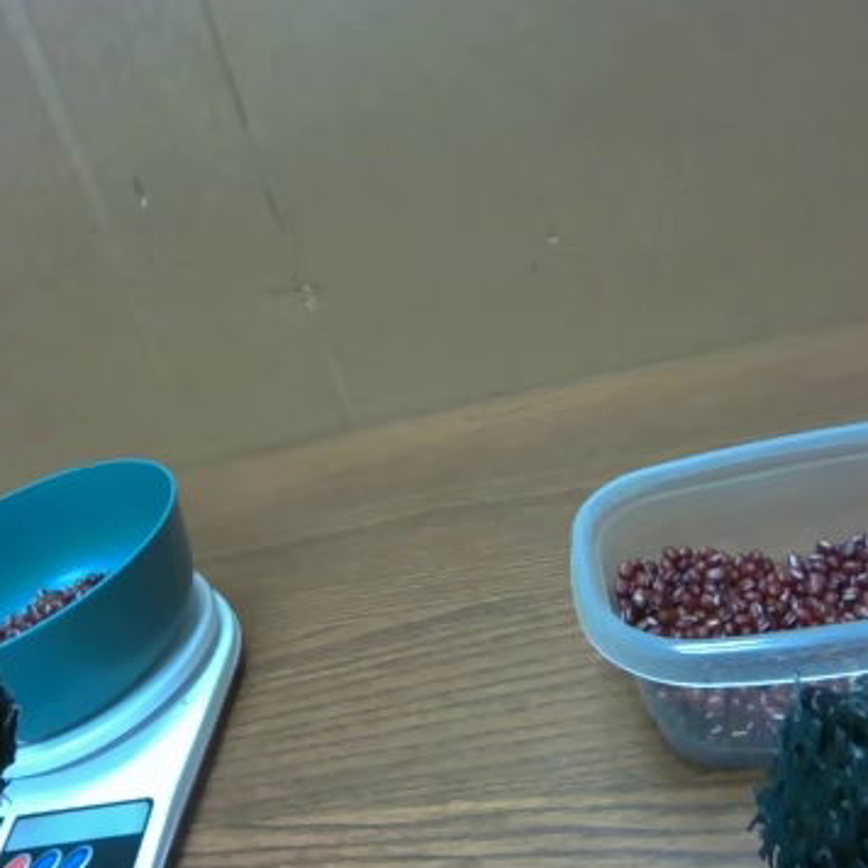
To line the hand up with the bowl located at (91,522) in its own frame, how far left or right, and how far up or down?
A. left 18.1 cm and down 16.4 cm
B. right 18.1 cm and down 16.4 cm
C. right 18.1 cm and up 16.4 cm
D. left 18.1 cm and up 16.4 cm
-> A
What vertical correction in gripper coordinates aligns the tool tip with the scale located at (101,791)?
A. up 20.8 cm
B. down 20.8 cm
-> B
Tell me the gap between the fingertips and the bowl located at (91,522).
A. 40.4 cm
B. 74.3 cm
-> A
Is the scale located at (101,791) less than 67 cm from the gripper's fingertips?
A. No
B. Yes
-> B
